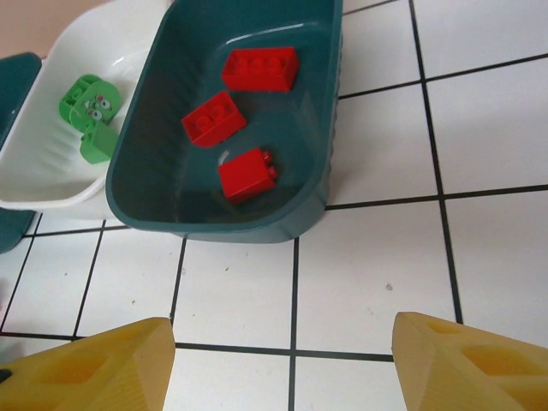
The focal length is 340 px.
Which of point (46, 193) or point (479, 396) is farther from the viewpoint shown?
point (46, 193)

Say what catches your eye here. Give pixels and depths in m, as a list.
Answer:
- white tub (43, 171): 0.357 m

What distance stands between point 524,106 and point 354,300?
173mm

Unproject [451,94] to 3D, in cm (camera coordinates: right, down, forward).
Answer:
(13.2, -8.5, 24.8)

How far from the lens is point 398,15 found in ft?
0.971

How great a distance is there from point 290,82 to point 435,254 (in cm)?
18.4

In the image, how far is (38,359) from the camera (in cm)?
6.8

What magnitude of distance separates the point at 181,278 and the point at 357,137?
0.588 feet

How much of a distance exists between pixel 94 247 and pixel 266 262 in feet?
0.598

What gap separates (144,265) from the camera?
0.293 m

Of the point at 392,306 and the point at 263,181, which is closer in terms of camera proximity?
the point at 392,306

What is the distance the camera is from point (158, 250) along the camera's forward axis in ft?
0.961

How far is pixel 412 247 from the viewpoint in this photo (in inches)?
8.55

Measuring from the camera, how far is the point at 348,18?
0.318 metres

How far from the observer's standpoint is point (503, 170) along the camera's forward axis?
0.215 m

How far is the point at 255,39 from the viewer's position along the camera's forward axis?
340mm

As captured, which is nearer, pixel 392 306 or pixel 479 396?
pixel 479 396

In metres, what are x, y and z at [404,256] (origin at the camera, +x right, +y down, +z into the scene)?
(0.084, 0.030, 0.217)
